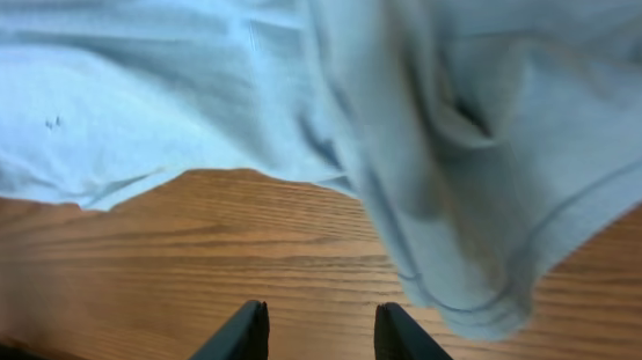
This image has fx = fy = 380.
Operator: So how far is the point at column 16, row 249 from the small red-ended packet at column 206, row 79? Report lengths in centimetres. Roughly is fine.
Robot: This image doesn't seem to have a small red-ended packet in it.
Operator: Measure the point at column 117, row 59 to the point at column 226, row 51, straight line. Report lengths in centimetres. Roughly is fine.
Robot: It comes to 6 cm.
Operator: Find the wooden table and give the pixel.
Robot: column 184, row 255
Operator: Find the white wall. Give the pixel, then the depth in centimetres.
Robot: I don't see a white wall.
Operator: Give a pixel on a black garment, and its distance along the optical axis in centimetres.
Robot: This image doesn't seem to have a black garment in it.
